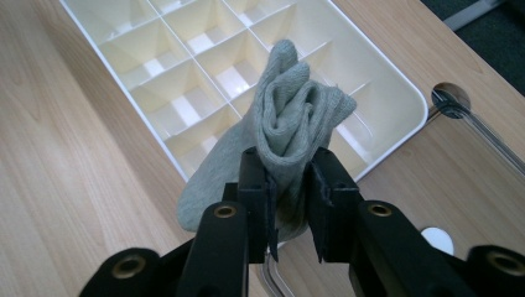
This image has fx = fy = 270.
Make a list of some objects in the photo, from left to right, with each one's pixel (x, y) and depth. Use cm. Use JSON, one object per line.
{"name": "white compartment organizer tray", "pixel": [191, 69], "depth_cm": 25.9}
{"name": "white round disc", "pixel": [437, 238], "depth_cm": 26.2}

